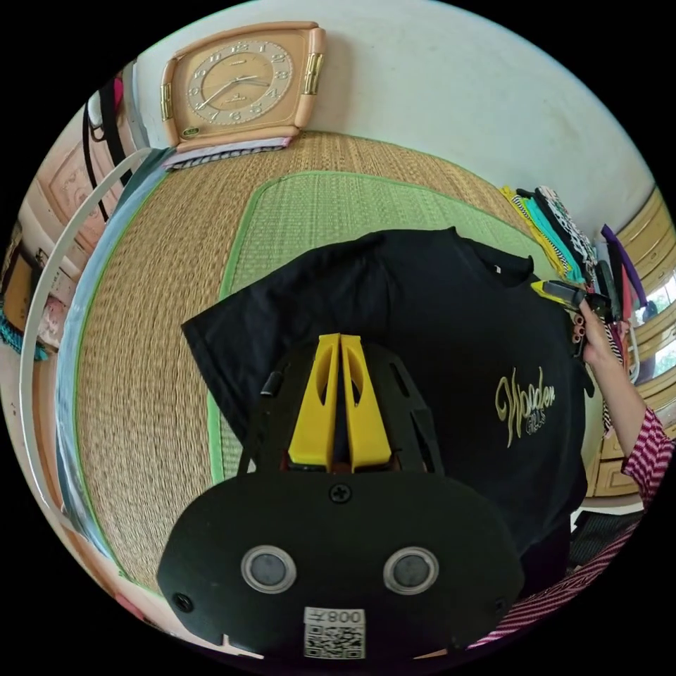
Question: Ranking the point at (285, 253) and the point at (175, 415) by distance from the camera, which comes out farther?
Answer: the point at (285, 253)

Question: Ranking the point at (343, 183) and the point at (179, 229) by distance from the camera, which comes out farther?
Answer: the point at (343, 183)

Question: Ranking the point at (227, 453) and the point at (252, 213) by distance from the camera, which comes out farther?
Answer: the point at (252, 213)

